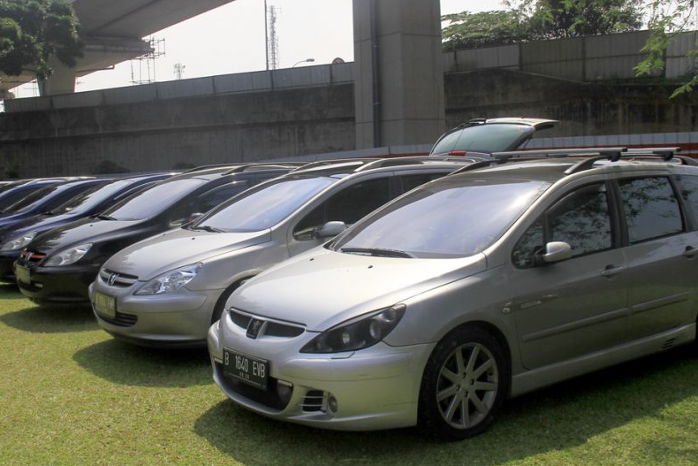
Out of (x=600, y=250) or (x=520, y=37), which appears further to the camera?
(x=520, y=37)

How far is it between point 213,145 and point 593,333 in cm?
2491

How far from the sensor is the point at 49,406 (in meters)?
5.36

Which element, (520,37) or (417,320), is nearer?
(417,320)

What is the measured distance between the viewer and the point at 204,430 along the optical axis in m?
4.81

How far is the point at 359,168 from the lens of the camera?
7454 millimetres

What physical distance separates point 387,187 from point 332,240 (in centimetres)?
159

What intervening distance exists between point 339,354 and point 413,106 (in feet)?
46.9

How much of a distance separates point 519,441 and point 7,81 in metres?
62.6

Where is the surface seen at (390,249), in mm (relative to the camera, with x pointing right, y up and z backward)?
(279, -112, -5269)

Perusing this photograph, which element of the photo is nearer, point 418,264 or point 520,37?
point 418,264

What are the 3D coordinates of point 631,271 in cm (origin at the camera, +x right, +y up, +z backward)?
(187, -25, -530)

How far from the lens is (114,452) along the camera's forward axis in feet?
14.6

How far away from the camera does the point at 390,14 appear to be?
58.3ft

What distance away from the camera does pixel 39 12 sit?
1452 inches

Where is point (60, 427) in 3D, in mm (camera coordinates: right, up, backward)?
(-1823, -1229, -4909)

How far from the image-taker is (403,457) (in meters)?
4.28

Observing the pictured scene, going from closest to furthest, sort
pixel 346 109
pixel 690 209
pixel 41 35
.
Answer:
pixel 690 209
pixel 346 109
pixel 41 35

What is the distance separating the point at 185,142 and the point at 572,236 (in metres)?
25.9

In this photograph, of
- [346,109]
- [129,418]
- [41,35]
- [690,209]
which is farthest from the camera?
[41,35]

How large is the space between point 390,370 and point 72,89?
4698 cm

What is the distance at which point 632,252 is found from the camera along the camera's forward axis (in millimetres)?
5376

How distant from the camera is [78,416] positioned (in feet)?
16.8
